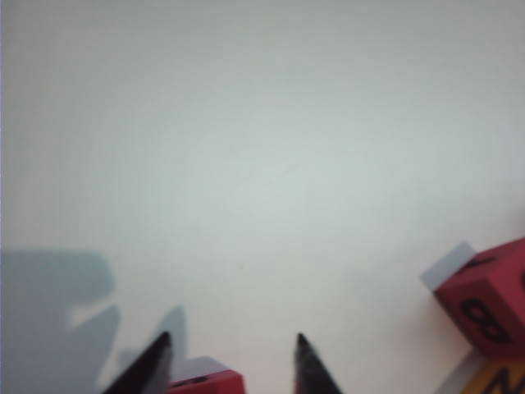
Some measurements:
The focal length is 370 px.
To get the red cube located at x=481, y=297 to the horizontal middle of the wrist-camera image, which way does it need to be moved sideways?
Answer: left
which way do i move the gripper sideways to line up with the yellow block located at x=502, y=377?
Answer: right
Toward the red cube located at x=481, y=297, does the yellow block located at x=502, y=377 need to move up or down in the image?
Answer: up
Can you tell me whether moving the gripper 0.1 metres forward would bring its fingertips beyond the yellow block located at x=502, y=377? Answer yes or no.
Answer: yes
